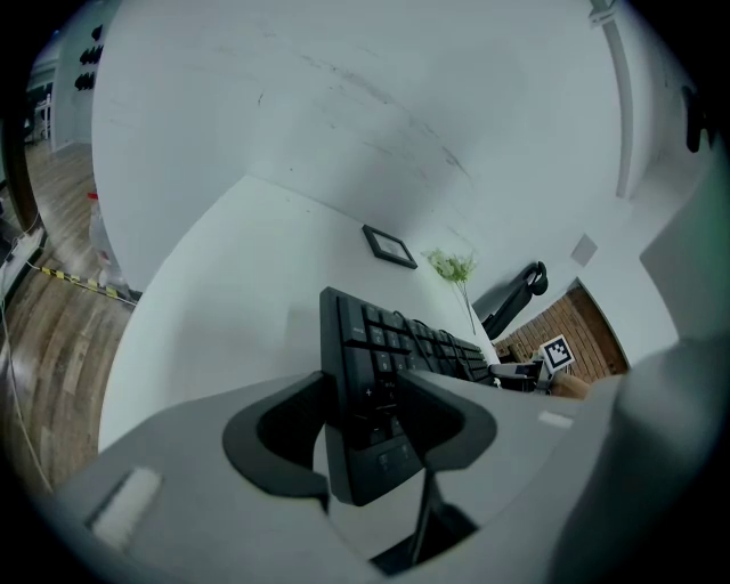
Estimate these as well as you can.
Question: So how far away from us is pixel (354, 167) in this picture in mm?
Answer: It's 354 mm away.

Question: So how far away from us is pixel (403, 164) in this picture in mm?
Answer: It's 363 mm away.

Question: So how far away from us is pixel (509, 319) in this picture in mm?
Answer: It's 953 mm away.

Question: So how far away from us is pixel (333, 205) in this picture in mm?
Answer: It's 420 mm away.

Question: So how far away from us is pixel (403, 346) in this picture in mm?
Answer: It's 133 mm away.

Question: So how far away from us is pixel (368, 326) in this picture in mm?
Answer: It's 123 mm away.

Question: camera to pixel (290, 248) distance pls
(in mm)
Answer: Estimated at 258 mm.

Question: From pixel (354, 167), how far is pixel (368, 326) in mm?
Answer: Best guess: 391 mm.

